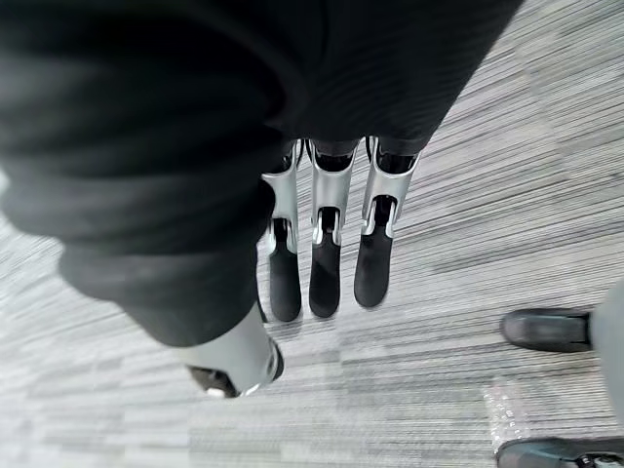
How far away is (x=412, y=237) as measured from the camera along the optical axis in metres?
0.63

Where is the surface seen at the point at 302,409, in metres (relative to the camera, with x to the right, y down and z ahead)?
(-0.004, 0.360, 0.652)

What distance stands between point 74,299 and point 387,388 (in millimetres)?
1351

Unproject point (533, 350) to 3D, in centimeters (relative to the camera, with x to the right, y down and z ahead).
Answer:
(38.2, 17.2, 48.8)

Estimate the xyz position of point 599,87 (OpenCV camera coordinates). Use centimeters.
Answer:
(53.5, -29.2, 51.8)

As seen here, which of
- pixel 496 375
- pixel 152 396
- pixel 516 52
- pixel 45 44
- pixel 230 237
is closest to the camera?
pixel 45 44

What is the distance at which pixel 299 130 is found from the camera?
0.07m

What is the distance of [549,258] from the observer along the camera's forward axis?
0.51m

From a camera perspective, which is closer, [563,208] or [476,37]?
[476,37]

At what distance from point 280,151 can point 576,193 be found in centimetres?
65.6

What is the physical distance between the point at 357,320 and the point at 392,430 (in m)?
0.21

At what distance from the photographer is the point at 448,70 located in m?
0.07

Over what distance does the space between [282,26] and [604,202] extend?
67.2cm

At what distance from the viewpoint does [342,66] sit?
0.201ft

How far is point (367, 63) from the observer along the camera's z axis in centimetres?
6.2

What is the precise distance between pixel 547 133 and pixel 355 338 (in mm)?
539

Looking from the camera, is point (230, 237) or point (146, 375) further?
point (146, 375)

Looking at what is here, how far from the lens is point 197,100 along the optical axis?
0.143 feet

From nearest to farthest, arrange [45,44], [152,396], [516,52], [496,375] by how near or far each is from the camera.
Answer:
1. [45,44]
2. [496,375]
3. [516,52]
4. [152,396]

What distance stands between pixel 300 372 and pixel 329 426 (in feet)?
0.39

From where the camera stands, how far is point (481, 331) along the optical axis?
0.52 m

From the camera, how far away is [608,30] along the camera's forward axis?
0.52 meters

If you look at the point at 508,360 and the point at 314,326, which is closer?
the point at 508,360
